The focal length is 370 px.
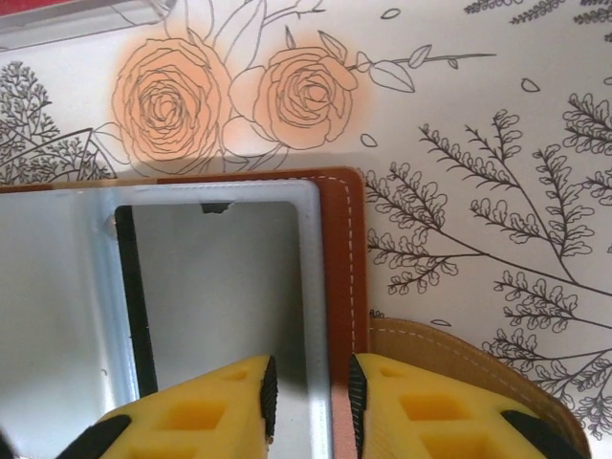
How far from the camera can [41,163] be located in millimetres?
125

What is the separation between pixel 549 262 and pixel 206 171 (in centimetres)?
9.3

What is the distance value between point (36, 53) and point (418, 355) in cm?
14.7

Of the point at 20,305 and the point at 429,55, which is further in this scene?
the point at 20,305

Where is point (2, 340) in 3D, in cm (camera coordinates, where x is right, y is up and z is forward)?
(-10.7, -3.9, 12.9)

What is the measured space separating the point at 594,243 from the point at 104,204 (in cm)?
12.7

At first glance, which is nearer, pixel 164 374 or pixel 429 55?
pixel 429 55

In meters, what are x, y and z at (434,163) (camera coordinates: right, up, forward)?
(0.031, 0.016, 0.091)

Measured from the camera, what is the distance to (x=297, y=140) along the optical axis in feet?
0.327

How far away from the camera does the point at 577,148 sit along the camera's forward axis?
8.3 centimetres

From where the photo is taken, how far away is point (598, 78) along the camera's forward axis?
0.080 m

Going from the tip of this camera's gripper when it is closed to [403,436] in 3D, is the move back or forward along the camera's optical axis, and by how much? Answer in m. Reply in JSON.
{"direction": "back", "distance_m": 0.037}

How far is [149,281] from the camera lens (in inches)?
4.20

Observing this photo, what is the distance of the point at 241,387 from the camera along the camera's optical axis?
0.236ft

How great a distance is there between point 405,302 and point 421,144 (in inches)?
1.61

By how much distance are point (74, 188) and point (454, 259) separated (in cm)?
10.9

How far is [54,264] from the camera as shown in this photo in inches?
4.54

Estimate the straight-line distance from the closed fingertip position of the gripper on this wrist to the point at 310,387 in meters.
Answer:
0.009

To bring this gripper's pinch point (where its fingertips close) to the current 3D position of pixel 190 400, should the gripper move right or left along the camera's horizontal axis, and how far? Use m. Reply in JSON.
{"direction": "left", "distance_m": 0.023}

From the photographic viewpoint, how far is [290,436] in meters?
0.104

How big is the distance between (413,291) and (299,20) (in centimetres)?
7.6

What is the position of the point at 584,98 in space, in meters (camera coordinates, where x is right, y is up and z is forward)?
(0.060, 0.029, 0.081)

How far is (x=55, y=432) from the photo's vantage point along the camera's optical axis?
0.130 metres

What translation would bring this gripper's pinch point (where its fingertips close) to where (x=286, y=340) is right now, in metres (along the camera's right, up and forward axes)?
(-0.007, 0.006, 0.005)
